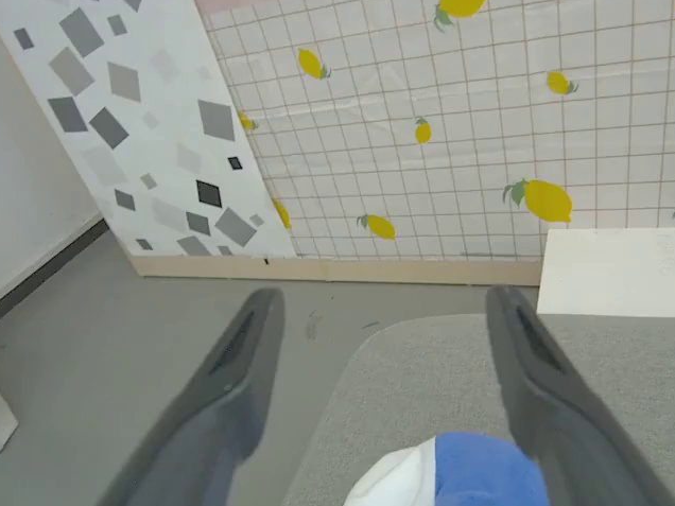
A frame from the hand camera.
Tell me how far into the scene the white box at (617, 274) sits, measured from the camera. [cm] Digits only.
80.4

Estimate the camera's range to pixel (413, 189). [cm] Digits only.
100.1

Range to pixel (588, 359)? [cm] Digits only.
41.9

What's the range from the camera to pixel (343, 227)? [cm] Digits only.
112.4

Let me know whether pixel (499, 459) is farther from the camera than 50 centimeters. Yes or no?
No

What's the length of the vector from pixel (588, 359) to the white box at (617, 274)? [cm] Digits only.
45.6

